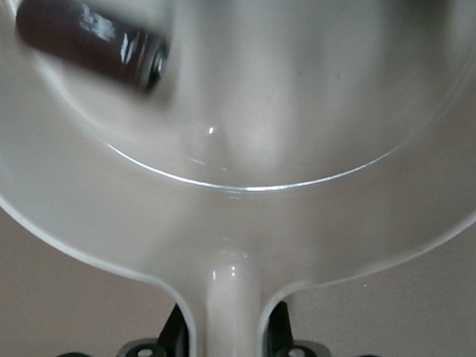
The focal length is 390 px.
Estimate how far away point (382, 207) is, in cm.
15.6
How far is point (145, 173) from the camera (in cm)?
17.7
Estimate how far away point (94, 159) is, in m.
0.17
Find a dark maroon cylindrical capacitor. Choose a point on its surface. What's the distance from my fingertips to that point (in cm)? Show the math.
Where the fingertips would meet: at (230, 338), depth ≈ 16.4 cm
Dark maroon cylindrical capacitor: at (59, 25), depth ≈ 15.5 cm
Forward = object depth − fingertip depth = 15.5 − 16.4 = -0.9 cm
Right of the fingertips ≈ -6.7 cm
Down from the fingertips ≈ -12.8 cm
Straight-line distance = √(forward² + right² + down²) = √((-0.9)² + (-6.7)² + (-12.8)²) = 14.5 cm
